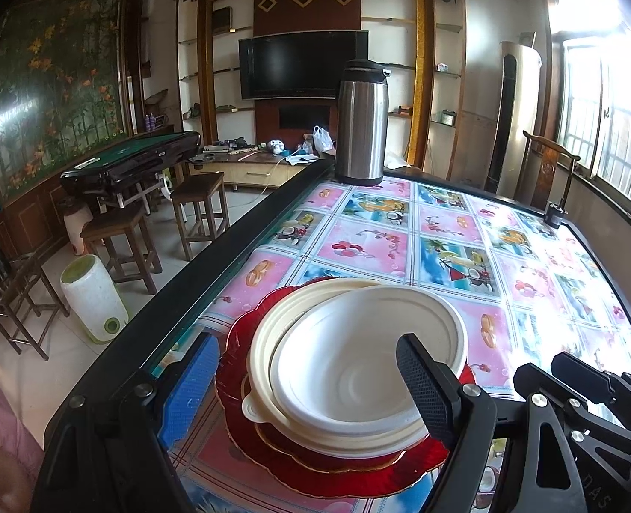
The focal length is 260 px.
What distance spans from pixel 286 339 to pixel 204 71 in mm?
3091

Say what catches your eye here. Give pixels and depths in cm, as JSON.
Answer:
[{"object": "cream bowl", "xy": [268, 360], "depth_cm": 17.4}, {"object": "large scalloped red plate", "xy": [353, 480], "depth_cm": 12.0}, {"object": "white foam bowl", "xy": [365, 360], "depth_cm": 19.6}]

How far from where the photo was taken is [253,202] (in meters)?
2.264

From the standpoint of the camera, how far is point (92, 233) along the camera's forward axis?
105.1cm

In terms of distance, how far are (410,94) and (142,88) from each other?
3055mm

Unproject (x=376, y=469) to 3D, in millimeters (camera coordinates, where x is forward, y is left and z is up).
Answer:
(128, -42, -139)

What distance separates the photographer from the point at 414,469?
4.69 inches

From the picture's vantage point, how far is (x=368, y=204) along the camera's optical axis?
0.528 m

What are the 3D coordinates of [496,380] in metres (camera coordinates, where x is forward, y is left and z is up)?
(0.205, -0.190, -0.126)

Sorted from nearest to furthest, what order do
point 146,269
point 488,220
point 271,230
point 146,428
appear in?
1. point 146,428
2. point 271,230
3. point 488,220
4. point 146,269

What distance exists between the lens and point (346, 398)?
172mm

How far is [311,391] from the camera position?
17.3 cm

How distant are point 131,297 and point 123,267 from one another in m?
0.285

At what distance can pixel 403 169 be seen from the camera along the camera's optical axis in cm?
179.5

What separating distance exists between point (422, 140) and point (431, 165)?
0.813ft

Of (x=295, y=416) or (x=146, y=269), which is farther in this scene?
(x=146, y=269)

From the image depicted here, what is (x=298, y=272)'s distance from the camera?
0.340 meters

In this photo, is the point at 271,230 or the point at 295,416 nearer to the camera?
the point at 295,416
